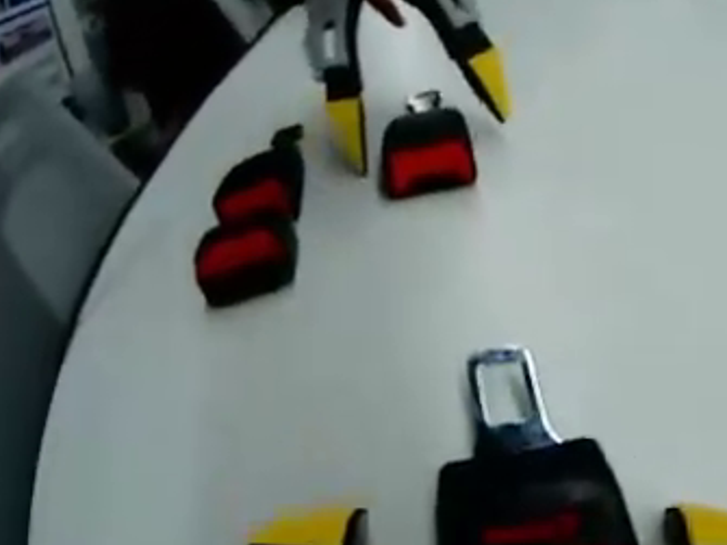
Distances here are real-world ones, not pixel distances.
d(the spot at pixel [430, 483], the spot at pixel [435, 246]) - 4.6 in
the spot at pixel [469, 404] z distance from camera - 6.0 in
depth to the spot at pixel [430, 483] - 5.3 in
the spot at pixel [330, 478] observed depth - 5.8 in
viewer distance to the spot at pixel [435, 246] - 8.6 in
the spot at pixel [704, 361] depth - 5.1 in
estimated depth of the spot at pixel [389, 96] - 15.4 in
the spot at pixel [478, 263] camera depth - 7.9 in
